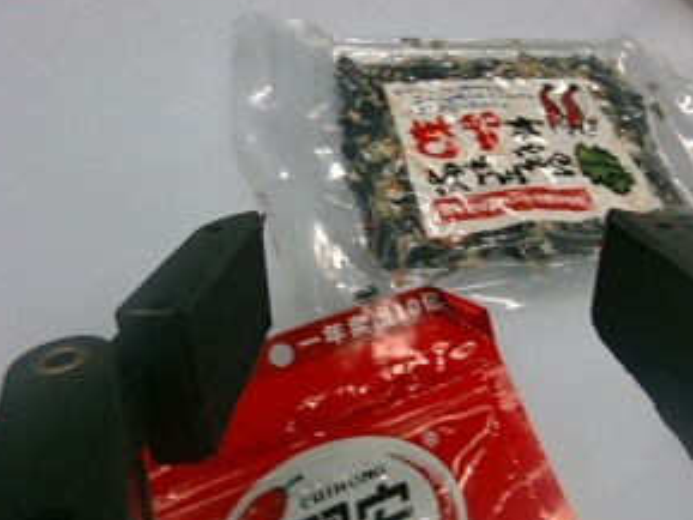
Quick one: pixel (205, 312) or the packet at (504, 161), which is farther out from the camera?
The packet at (504, 161).
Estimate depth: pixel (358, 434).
Around 0.182 m.
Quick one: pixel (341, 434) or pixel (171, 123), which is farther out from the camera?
Pixel (171, 123).
